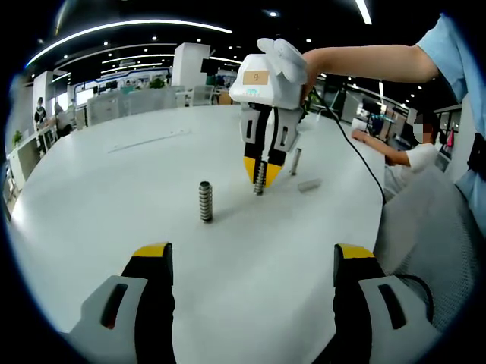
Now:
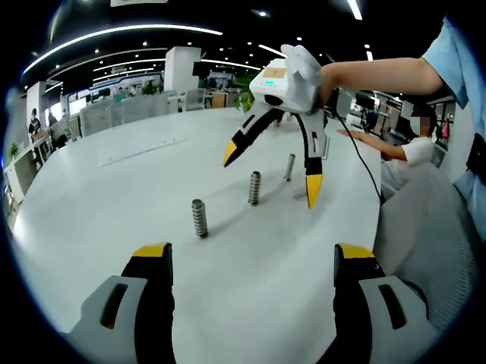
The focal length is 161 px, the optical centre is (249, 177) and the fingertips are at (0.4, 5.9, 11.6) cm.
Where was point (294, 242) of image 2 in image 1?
[297, 235]
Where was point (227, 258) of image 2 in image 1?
[231, 245]
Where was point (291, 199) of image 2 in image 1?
[296, 193]
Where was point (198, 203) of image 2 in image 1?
[206, 185]
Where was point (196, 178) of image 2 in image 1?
[202, 167]
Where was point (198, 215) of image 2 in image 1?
[205, 198]
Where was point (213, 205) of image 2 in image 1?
[219, 192]
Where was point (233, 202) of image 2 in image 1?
[238, 190]
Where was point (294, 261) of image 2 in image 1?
[296, 253]
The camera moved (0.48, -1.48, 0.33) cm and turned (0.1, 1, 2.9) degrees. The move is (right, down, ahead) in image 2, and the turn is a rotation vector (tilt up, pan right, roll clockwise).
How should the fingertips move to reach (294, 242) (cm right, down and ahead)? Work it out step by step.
Same point in image 1: (297, 235)
Lens distortion: too large to triangulate
Depth ≈ 20.1 cm
Right of the camera ≈ 6.1 cm
Down from the camera ≈ 8.9 cm
Offset = (right, down, depth) - fingertips = (6.1, 8.9, 20.1) - (0.4, 5.9, 11.6) = (5.7, 3.0, 8.5) cm
Between the fingers? no
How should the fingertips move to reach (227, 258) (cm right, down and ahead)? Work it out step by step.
Same point in image 1: (231, 245)
Lens distortion: too large to triangulate
Depth ≈ 17.2 cm
Right of the camera ≈ -2.7 cm
Down from the camera ≈ 9.7 cm
Offset = (right, down, depth) - fingertips = (-2.7, 9.7, 17.2) - (0.4, 5.9, 11.6) = (-3.1, 3.8, 5.6) cm
Between the fingers? no
